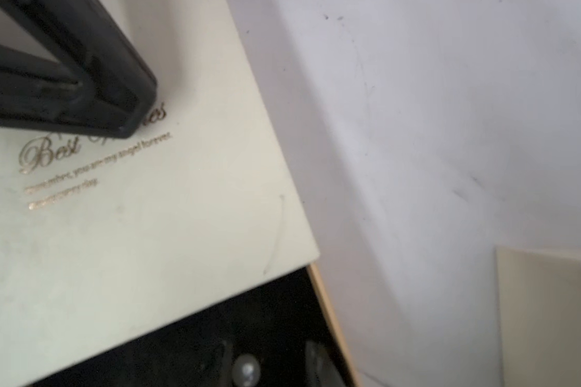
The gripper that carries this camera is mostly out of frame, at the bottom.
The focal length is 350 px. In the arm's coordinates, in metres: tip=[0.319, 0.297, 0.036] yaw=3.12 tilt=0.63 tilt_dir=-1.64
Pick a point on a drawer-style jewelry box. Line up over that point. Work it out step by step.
Drawer-style jewelry box: pixel (112, 248)
Spot straight below the gripper: (268, 360)
Gap right in the image ~ -0.040 m
Gap up in the image ~ 0.031 m
Image right, in the arm's axes = (cos(yaw), sin(yaw)) = (cos(3.12), sin(3.12)) = (-1.000, 0.022)
Image up, in the arm's axes = (-sin(yaw), cos(yaw)) = (-0.022, -1.000)
Move = gap right * image right + gap up * image up = -0.040 * (-1.000, 0.022) + 0.031 * (-0.022, -1.000) = (0.039, -0.032) m
Goal = tip + move = (0.319, 0.297) + (0.039, -0.032) = (0.358, 0.265) m
Distance to move = sqrt(0.039**2 + (-0.032)**2) = 0.050 m
Lined up before the move (within 0.02 m)? 0.050 >= 0.02, so no
